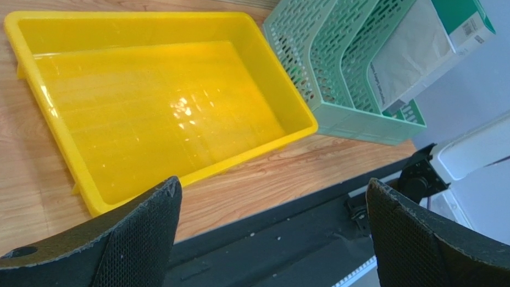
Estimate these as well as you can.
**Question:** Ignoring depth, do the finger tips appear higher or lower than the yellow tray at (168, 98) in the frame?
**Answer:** lower

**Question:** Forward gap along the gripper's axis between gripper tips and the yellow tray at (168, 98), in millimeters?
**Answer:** approx. 293mm

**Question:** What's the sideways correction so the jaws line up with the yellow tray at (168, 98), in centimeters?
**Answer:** left by 15.6cm

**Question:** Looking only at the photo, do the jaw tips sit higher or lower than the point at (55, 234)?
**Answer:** higher

